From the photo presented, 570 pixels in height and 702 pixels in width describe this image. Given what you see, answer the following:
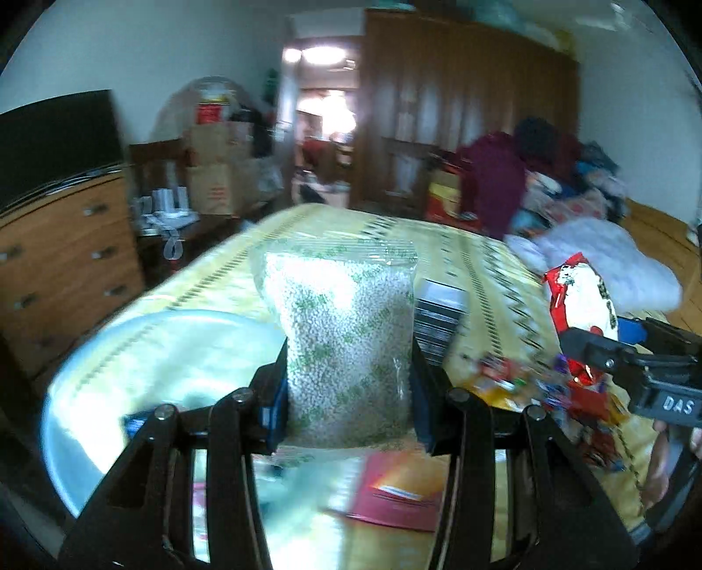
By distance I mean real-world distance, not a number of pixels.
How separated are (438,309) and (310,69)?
2779 millimetres

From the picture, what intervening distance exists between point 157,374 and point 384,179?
2.01 meters

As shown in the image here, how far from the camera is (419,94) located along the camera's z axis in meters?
1.67

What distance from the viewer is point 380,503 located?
233 mm

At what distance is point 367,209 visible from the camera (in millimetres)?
2059

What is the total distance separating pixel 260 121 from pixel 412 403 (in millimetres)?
2237

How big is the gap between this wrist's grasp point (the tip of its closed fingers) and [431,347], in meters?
0.27

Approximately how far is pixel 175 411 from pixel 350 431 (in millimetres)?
59

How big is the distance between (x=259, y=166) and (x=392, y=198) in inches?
40.87

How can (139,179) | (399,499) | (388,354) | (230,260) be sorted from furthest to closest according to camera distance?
(139,179) → (230,260) → (399,499) → (388,354)

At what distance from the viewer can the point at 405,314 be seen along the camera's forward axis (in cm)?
10.6

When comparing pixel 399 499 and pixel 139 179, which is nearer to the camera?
pixel 399 499

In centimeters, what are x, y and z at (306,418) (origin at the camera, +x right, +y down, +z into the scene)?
(-1.4, 4.8, 8.3)

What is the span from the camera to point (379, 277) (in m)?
0.11

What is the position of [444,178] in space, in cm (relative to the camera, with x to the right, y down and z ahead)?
(64.1, -65.8, 159.3)

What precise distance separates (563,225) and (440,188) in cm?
84.8

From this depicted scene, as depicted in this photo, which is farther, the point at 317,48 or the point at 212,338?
the point at 317,48

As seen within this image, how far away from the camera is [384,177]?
6.595 ft

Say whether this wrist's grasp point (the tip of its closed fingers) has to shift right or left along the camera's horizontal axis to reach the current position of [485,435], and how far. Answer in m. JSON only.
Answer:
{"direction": "right", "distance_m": 0.036}

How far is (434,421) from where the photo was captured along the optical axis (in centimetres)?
6.7

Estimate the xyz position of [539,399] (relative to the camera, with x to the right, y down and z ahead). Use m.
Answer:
(0.334, 0.210, 0.344)

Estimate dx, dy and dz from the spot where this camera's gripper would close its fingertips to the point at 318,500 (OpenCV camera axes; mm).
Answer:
(-33, 225, 103)

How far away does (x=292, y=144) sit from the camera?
2.33 m

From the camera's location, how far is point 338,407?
0.09 m

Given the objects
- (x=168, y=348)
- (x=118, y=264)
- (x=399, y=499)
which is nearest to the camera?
(x=399, y=499)

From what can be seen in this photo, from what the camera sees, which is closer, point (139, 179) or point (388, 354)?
point (388, 354)

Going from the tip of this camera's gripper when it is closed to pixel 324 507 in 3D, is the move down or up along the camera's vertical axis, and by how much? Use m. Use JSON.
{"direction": "down", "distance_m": 0.230}
